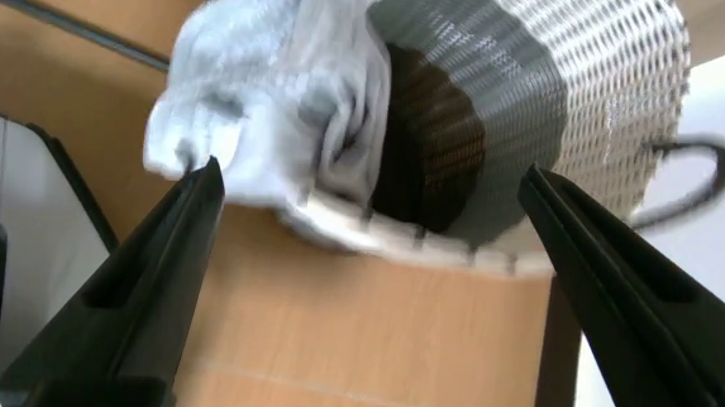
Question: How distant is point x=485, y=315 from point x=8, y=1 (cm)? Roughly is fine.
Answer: 94 centimetres

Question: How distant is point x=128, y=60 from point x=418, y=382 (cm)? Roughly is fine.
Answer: 73 centimetres

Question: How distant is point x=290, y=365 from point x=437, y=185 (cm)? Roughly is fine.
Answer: 41 centimetres

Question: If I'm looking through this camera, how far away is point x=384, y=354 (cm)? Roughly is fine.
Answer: 74 centimetres

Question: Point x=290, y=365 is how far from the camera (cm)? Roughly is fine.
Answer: 67 centimetres

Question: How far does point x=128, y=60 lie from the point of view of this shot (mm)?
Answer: 583 millimetres

